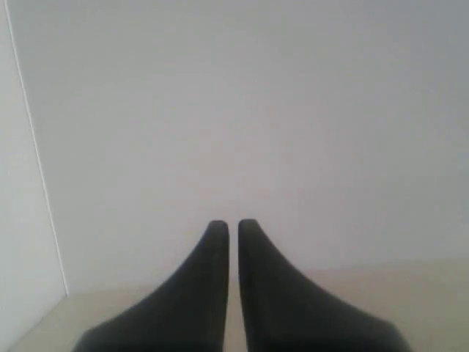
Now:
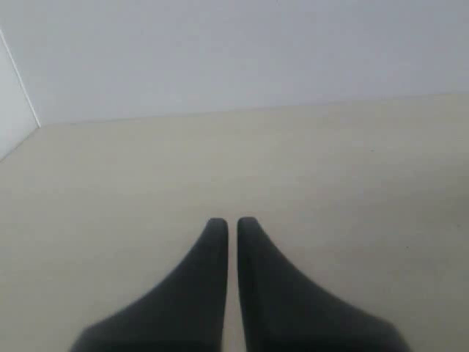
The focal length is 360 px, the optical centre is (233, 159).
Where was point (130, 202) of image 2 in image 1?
out of view
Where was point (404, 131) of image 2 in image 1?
[425, 307]
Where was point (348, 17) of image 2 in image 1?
[351, 197]
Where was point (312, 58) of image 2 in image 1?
[323, 231]
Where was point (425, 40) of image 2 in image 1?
[426, 215]
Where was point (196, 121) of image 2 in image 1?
hidden
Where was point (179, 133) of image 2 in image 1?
hidden
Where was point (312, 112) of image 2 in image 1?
[330, 284]
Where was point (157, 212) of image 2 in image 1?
out of view
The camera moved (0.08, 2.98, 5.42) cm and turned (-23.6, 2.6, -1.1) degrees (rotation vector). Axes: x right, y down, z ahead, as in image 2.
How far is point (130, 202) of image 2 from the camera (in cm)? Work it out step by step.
Same point in image 1: out of view, so can't triangulate
Depth ≈ 47.5 cm
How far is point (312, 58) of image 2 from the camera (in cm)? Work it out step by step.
Same point in image 1: (323, 231)
Lens distortion: small
Without the rotation = (323, 231) rotated by (23.6, -2.6, 1.1) degrees = (306, 82)
Shift in y = 82 − 58 = 24 px
Pixels from centre = 82 − 159 = -77 px
Depth = (focal length × move down − pixels from centre × move ahead) / shift = (360 × 2.98 − (-77) × 5.42) / 24 = (1072.8 − (-417.34)) / 24 = 1490.14 / 24 = 62.1 cm
